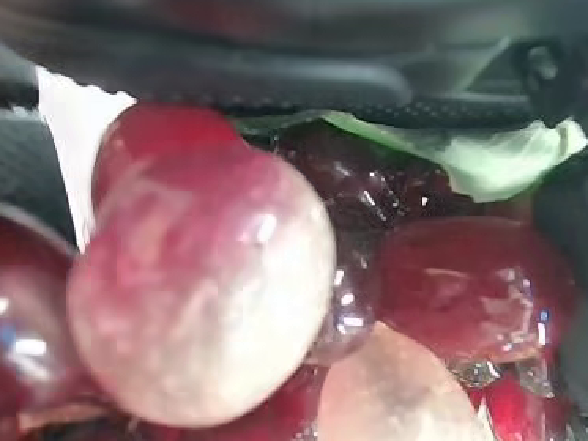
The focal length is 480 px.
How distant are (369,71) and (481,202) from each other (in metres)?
0.031

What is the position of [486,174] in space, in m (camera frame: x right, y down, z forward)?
(0.030, -0.007, 0.072)

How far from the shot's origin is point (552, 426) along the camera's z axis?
7.9cm

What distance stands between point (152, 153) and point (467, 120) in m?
0.044

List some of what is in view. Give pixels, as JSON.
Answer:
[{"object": "green leaf", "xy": [476, 156]}]

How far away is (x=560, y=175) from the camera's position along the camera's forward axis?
0.211ft

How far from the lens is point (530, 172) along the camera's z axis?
0.229ft

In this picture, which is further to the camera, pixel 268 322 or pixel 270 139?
pixel 270 139

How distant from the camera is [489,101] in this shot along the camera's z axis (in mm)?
64

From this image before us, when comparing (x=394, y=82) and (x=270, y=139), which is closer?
(x=394, y=82)

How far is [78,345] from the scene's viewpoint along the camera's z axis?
0.062 meters

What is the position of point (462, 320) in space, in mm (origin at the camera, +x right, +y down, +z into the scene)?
(25, 14, 67)

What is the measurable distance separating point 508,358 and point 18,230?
70 millimetres

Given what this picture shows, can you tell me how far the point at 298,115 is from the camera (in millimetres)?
82

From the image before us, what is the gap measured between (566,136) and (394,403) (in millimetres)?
47

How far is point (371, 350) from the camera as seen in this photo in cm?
7.5

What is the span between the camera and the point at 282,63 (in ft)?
0.188
